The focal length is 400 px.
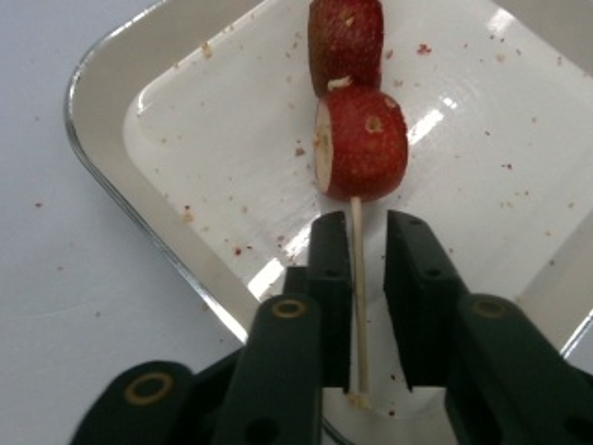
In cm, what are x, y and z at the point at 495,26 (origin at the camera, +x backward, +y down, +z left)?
(-14.0, -7.1, -7.2)

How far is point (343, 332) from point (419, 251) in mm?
22

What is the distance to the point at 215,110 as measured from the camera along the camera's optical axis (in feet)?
0.435

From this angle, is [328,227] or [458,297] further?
[328,227]

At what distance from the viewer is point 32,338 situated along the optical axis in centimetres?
11.7

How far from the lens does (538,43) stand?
137mm

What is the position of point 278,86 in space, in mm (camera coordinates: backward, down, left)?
(-134, -45, 6)

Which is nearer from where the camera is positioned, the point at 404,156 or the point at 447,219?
the point at 404,156

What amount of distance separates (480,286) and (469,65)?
0.250ft

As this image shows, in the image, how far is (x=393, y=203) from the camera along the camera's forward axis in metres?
0.121

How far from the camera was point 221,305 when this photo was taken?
0.326 ft

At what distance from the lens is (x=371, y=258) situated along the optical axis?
114mm

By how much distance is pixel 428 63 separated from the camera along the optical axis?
0.444 feet

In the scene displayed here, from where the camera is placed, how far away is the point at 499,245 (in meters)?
0.117

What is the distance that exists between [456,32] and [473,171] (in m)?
0.054

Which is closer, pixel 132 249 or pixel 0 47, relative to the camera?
pixel 132 249

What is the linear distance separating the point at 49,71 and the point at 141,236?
70mm

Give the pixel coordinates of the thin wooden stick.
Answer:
(358, 279)
